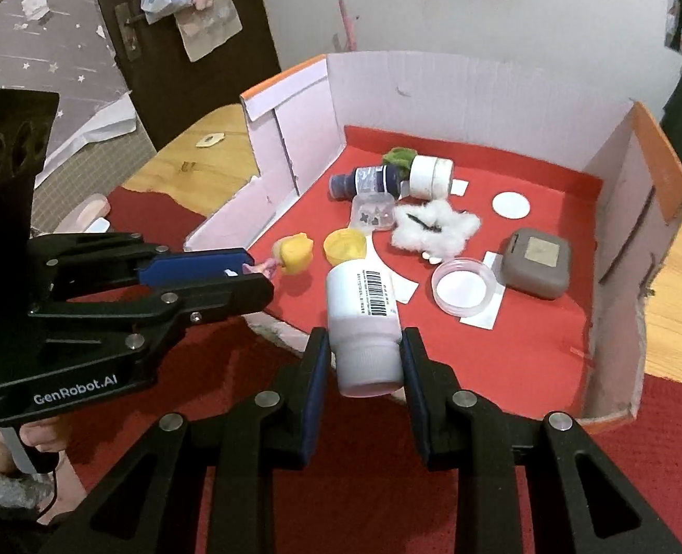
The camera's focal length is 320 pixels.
the spot at pixel 367,153 or the spot at pixel 473,39 in front - the spot at pixel 367,153
further back: the spot at pixel 456,406 or the spot at pixel 554,166 - the spot at pixel 554,166
the spot at pixel 427,249 distance to camera - 0.208 m
